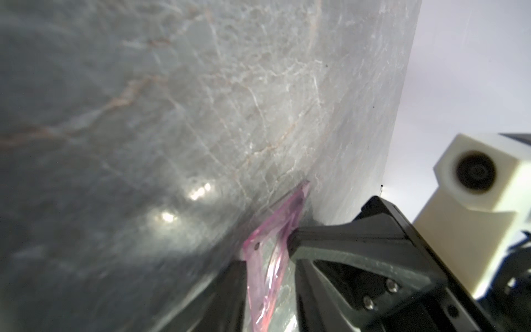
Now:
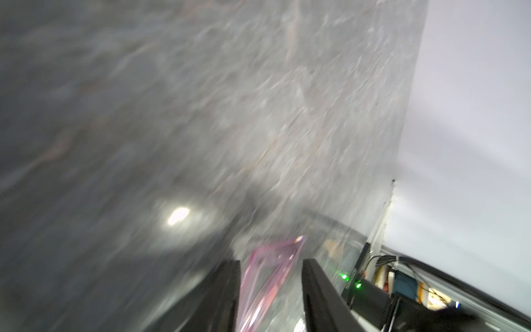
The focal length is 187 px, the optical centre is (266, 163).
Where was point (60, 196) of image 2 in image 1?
[122, 144]
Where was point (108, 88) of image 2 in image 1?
[171, 47]
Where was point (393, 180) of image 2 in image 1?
[382, 185]
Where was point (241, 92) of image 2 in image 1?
[271, 73]
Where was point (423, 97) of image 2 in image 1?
[411, 107]
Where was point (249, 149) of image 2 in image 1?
[273, 130]
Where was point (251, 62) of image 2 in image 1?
[281, 47]
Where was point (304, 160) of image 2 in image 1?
[314, 150]
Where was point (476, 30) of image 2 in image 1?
[458, 47]
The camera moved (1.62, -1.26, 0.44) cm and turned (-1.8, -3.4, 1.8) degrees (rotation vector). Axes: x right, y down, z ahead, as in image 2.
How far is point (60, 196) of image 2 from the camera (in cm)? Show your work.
Same point in image 1: (122, 144)
Lens distortion: small
Corrected for the turn = (122, 144) rotated by (1.8, 3.4, -1.8) degrees = (138, 143)
Shift in x = 138 − 60 = 78 px
Pixels from centre = 138 − 266 = -128 px
Depth = (focal length × move right − pixels from centre × move ahead) ÷ shift = (187 × 1.62 − (-128) × 0.44) ÷ 78 = (302.94 − (-56.32)) ÷ 78 = 359.26 ÷ 78 = 4.6 cm
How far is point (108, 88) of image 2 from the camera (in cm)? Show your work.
Same point in image 1: (171, 47)
Lens distortion: small, but non-square pixels can throw off triangulation
Estimated depth ≈ 4.7 cm
